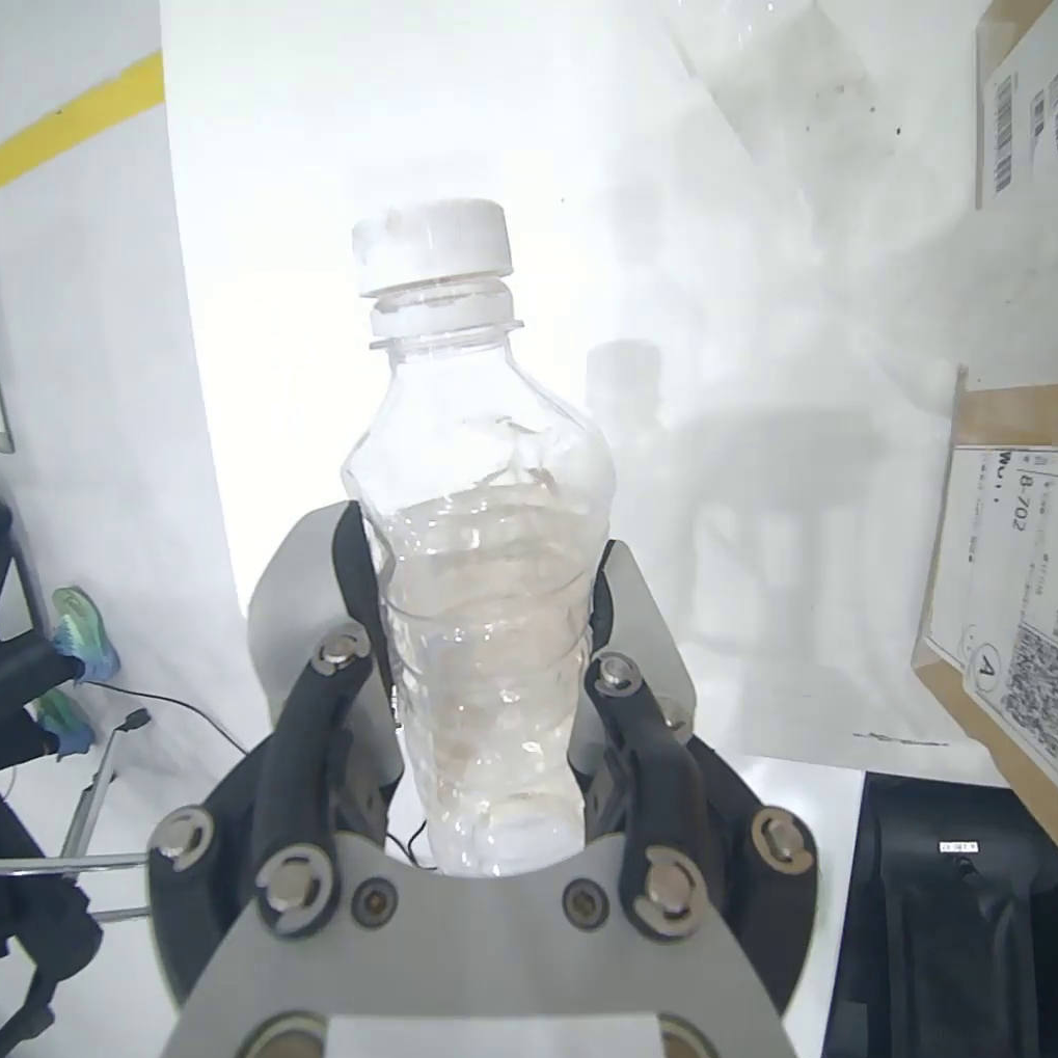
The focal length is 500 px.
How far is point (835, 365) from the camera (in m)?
0.18
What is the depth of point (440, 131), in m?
0.20
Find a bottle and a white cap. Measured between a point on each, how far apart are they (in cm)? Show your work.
Bottle: at (483, 485), depth: about 10.6 cm
White cap: at (450, 238), depth: about 9.2 cm
Difference in the image plane: about 4.6 cm
Depth difference = 10.6 - 9.2 = 1.4 cm
Straight-line distance = sqrt(difference in the image plane^2 + depth difference^2) = sqrt(4.6^2 + 1.4^2) = 4.8 cm
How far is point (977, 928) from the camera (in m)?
0.49
